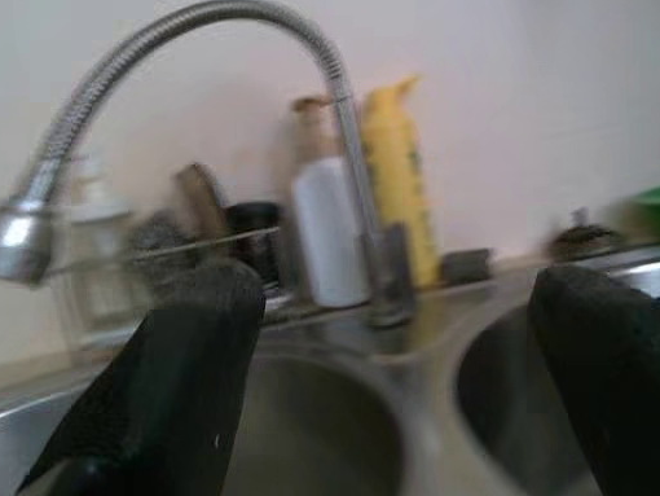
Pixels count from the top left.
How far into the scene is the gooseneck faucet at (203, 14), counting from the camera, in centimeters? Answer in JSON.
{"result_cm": 33.2}
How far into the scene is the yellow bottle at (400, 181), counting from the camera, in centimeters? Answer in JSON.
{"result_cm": 46.7}
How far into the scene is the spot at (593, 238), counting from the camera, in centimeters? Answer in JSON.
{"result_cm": 47.9}
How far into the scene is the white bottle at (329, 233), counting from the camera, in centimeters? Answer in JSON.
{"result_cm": 45.9}
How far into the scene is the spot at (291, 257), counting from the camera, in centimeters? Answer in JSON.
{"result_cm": 47.8}
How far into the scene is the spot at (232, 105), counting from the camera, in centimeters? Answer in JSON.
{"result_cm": 49.4}
